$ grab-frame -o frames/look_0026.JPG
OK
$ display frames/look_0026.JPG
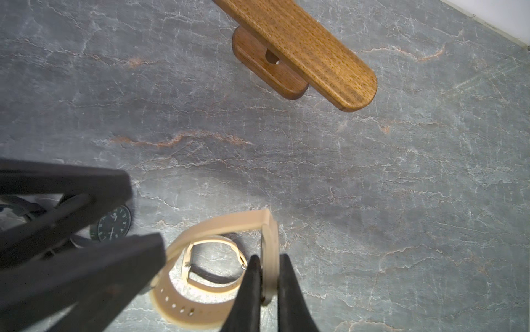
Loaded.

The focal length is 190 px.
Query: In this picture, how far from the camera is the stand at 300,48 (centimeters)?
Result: 20.2 cm
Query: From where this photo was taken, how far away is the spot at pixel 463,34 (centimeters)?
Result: 37.8 cm
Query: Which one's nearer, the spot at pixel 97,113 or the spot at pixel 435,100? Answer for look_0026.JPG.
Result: The spot at pixel 97,113
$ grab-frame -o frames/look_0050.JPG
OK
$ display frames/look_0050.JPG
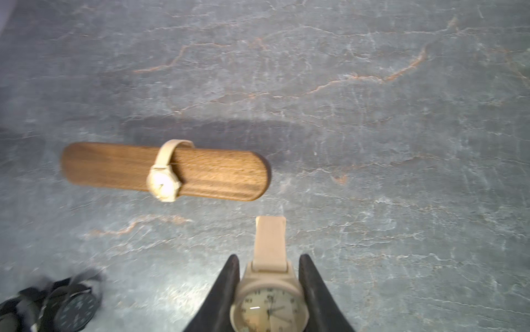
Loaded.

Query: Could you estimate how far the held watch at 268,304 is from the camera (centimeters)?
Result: 6.7 cm
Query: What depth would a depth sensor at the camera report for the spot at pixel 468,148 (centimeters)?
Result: 24.0 cm
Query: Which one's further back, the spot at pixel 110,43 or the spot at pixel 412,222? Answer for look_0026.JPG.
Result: The spot at pixel 412,222
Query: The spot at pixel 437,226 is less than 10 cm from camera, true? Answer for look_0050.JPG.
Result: No
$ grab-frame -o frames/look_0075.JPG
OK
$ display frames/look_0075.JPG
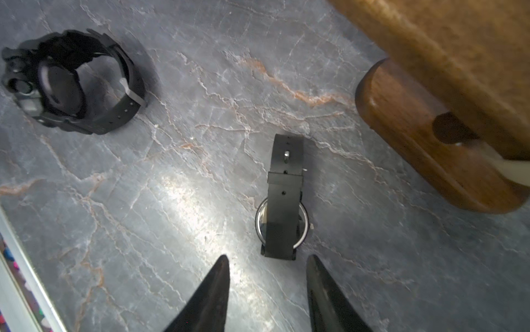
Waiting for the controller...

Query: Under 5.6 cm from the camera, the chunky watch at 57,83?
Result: No
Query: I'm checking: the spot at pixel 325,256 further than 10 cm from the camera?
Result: Yes
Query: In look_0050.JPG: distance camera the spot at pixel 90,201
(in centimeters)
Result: 30.2 cm
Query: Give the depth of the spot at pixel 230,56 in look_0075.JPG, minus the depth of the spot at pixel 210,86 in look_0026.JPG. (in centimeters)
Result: -10.0 cm
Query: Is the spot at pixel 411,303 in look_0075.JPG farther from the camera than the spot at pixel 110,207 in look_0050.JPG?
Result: No
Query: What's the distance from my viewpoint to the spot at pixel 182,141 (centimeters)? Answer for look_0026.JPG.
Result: 24.3 cm
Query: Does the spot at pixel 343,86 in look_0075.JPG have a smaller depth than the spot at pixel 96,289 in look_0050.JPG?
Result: Yes
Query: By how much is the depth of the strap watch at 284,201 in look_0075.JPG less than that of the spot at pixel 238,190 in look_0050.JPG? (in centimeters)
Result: 7.3 cm
